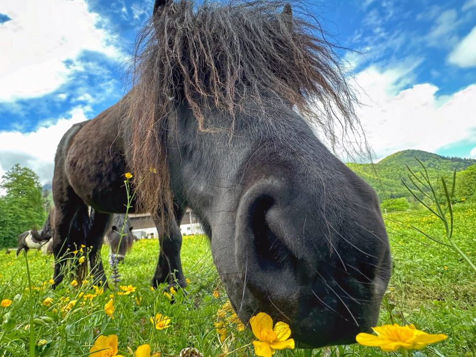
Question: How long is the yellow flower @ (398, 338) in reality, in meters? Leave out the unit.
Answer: 0.027

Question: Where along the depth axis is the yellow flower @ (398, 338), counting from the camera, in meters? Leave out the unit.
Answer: 0.104

